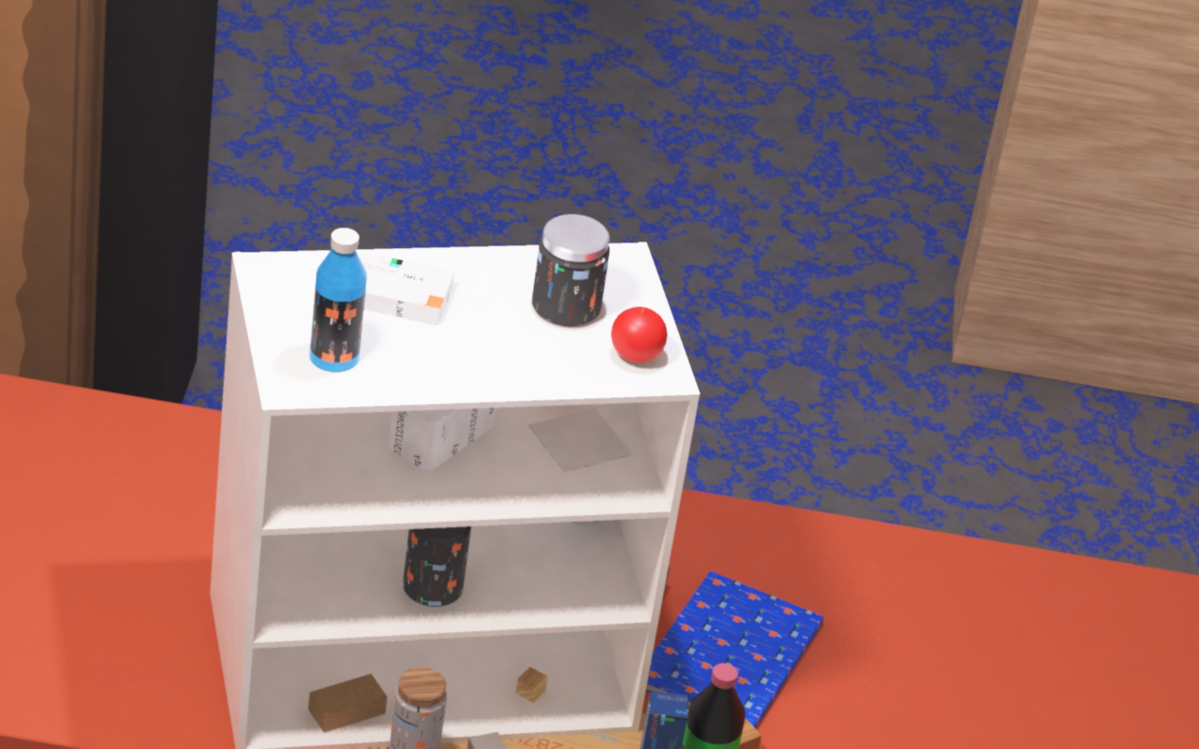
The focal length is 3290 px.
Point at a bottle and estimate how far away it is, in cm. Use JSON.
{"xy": [716, 713], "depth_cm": 393.1}
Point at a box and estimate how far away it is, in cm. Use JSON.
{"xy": [347, 702], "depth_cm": 405.0}
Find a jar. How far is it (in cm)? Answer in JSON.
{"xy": [419, 710], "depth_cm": 393.8}
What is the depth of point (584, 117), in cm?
635.1
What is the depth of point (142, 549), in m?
4.285
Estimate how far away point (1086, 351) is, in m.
5.832
